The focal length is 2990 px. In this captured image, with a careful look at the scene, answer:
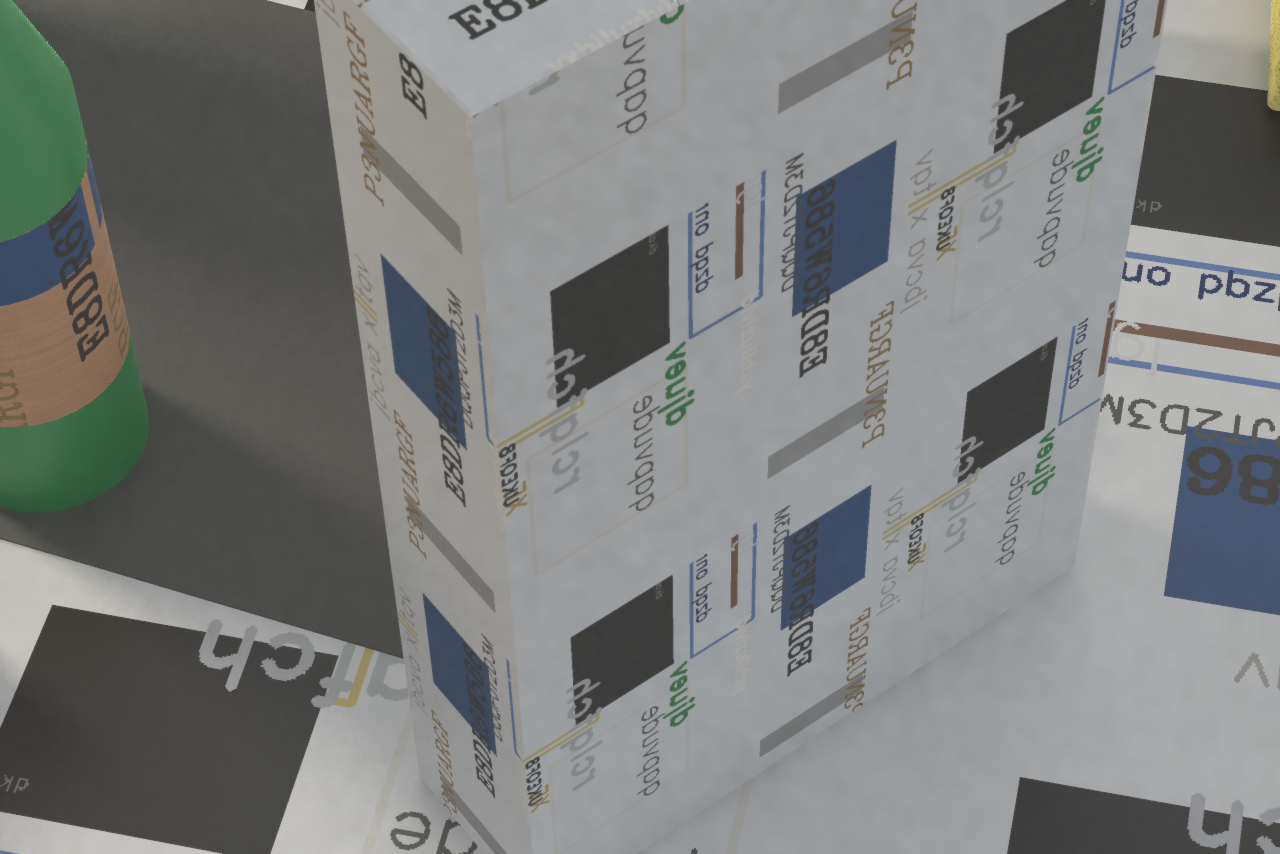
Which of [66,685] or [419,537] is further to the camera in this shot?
[66,685]

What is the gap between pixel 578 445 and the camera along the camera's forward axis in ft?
2.135

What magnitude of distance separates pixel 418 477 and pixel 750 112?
0.130m

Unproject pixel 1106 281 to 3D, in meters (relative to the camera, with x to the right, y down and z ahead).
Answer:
(0.118, -0.037, 0.756)

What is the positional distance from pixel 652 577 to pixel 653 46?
0.563 ft

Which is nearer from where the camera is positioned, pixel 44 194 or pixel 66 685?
pixel 44 194

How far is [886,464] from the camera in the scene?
29.34 inches

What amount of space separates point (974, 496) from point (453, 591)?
0.156 meters

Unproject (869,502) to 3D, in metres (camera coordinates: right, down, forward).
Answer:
(0.058, 0.019, 0.753)

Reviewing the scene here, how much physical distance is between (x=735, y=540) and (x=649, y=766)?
0.263 ft

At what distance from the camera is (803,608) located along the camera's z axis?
2.518 ft

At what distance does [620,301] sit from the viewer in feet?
2.050

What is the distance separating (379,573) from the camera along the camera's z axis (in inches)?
33.79

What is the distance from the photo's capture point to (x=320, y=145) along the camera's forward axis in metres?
0.966

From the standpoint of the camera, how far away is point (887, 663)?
2.691ft

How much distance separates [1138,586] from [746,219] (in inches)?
10.39

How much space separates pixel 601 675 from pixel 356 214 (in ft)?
0.484

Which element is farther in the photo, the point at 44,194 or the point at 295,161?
the point at 295,161

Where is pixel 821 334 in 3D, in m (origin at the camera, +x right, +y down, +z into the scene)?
(0.042, -0.021, 0.685)

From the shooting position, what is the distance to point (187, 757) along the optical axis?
2.694ft

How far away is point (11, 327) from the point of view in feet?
2.660

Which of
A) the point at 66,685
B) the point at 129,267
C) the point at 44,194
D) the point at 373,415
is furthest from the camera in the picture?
the point at 129,267

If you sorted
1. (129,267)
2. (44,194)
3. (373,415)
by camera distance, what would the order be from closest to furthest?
(373,415)
(44,194)
(129,267)
